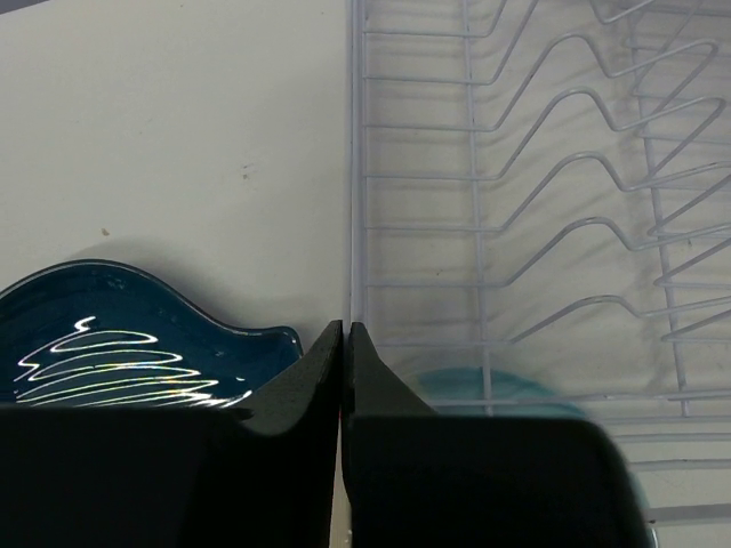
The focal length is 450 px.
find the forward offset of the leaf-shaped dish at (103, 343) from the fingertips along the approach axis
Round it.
0.03 m
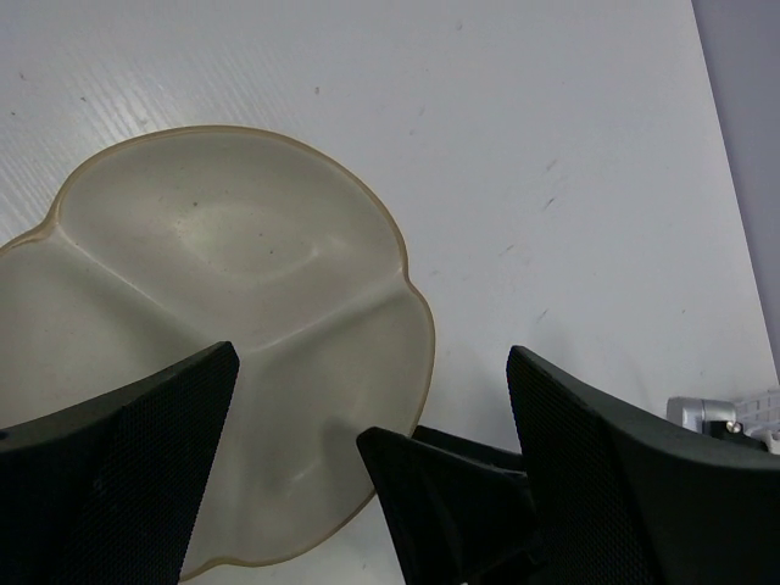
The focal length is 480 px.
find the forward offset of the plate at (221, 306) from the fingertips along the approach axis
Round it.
0.07 m
